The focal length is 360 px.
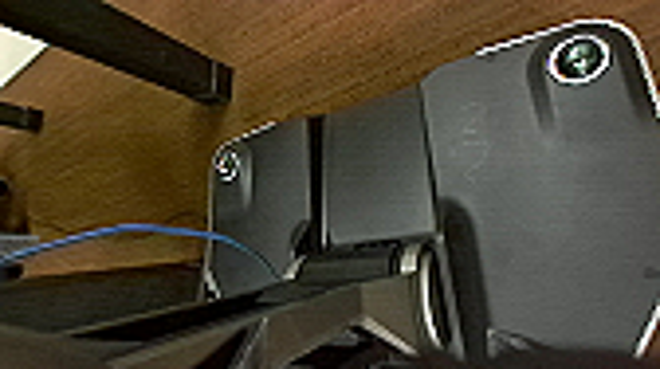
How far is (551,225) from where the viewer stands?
1.252 ft

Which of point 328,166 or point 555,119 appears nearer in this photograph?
point 555,119

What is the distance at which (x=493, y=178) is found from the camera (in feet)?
1.356

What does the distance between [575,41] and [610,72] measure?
49mm

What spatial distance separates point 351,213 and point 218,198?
267mm

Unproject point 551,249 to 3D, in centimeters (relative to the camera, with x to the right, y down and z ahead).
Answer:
(23.8, 7.0, 37.8)

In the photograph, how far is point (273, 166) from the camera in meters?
0.603

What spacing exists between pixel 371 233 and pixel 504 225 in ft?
0.589

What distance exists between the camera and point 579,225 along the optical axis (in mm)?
372

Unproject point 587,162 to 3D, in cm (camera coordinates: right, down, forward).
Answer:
(27.4, -2.2, 37.6)

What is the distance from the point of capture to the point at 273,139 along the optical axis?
0.616 metres

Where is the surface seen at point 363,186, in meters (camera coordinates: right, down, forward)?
(0.052, 0.004, 0.542)

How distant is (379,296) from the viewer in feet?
1.026

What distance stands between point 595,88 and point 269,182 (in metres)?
0.456

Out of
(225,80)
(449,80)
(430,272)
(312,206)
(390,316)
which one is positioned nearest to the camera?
(390,316)

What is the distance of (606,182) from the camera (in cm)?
36.6

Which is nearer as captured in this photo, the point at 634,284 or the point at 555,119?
the point at 634,284

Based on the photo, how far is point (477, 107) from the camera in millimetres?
439

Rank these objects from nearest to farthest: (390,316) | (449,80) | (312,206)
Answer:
(390,316)
(449,80)
(312,206)

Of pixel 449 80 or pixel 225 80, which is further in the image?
pixel 225 80

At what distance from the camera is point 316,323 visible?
0.820ft

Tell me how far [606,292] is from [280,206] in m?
0.426

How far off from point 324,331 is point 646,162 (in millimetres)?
356
